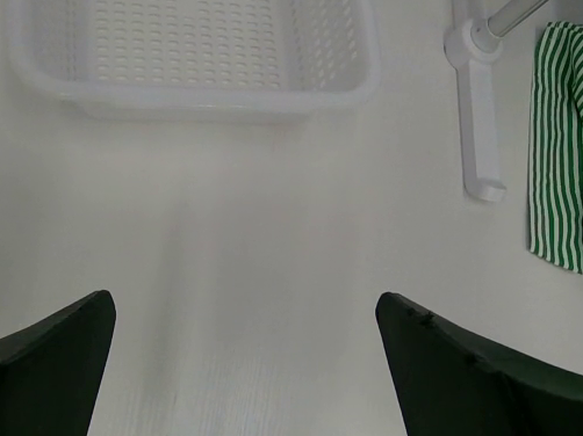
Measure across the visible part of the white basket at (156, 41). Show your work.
Actual size ≈ 26.0 cm
Edges: (9, 42), (376, 42)
Apparent size = 376 − 9 = 367 px
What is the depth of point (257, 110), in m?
0.314
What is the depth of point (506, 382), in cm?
7.7
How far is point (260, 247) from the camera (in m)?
0.397
